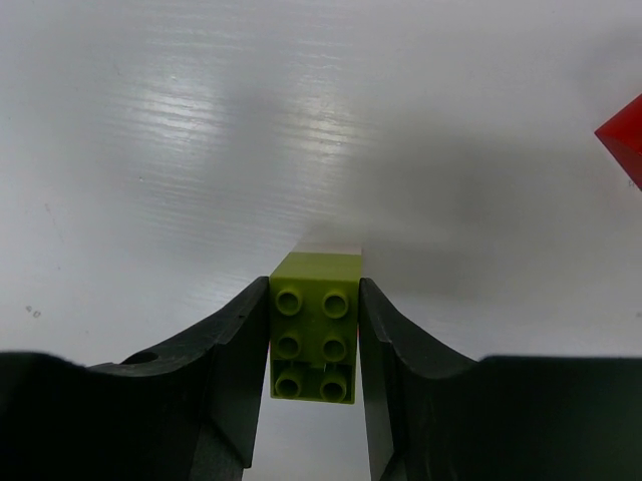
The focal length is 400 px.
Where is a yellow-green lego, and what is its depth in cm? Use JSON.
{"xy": [313, 286], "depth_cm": 13.5}
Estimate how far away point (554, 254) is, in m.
0.182
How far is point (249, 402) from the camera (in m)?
0.106
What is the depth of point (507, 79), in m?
0.170
